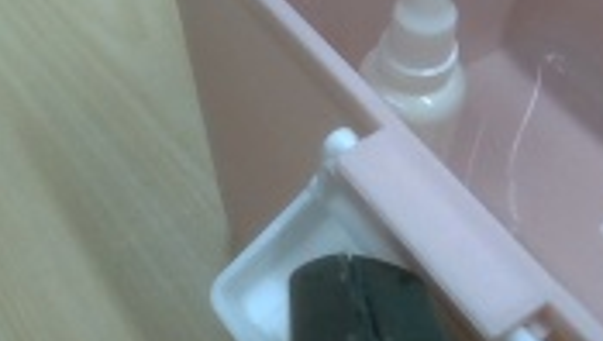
Tell me how far into the scene the pink clasp at (449, 225) sits, measured from the camera. Answer: 93 mm
ok so the small white dropper bottle at (422, 53) and point (387, 229), which one is further away from the camera in this shot Answer: the small white dropper bottle at (422, 53)
What's the z-distance of the white latch at (277, 260) from the camera? Answer: 97 mm
